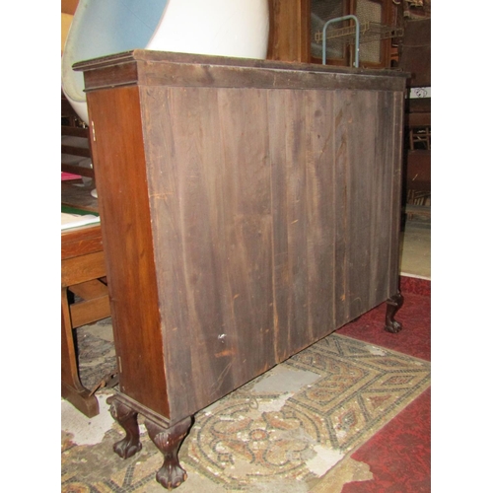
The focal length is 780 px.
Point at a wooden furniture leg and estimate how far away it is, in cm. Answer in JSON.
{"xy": [71, 367], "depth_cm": 287.7}
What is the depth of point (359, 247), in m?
3.020
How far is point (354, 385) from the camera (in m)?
2.956
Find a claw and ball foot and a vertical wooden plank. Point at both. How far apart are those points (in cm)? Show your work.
Claw and ball foot: at (170, 451), depth ≈ 237.5 cm
Vertical wooden plank: at (210, 239), depth ≈ 234.8 cm
Difference in the image plane ≈ 65.8 cm
Depth difference = 237.5 − 234.8 = 2.7 cm
Straight-line distance = √(difference in the image plane² + depth difference²) = √(65.8² + 2.7²) = 65.9 cm
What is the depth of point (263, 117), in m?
2.442
